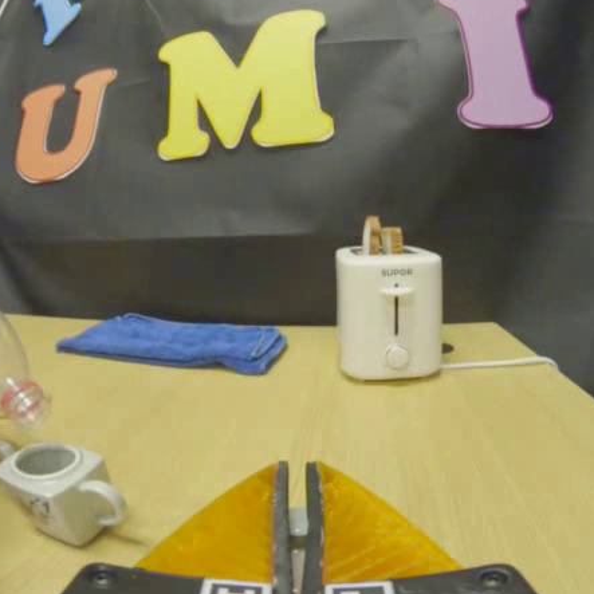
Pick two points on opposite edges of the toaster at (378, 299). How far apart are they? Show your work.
Real size ≈ 12.6 cm
Edges: (335, 299), (443, 299)
Apparent size = 443 - 335 = 108 px
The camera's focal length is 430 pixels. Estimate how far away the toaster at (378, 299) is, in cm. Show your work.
Distance from the camera = focal length * real size / apparent size = 430 * 12.6 / 108 = 50.2 cm
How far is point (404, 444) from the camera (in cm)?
34.1
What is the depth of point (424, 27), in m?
0.60
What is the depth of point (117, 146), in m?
0.82
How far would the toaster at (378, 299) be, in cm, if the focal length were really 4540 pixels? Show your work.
Distance from the camera = focal length * real size / apparent size = 4540 * 12.6 / 108 = 529.7 cm
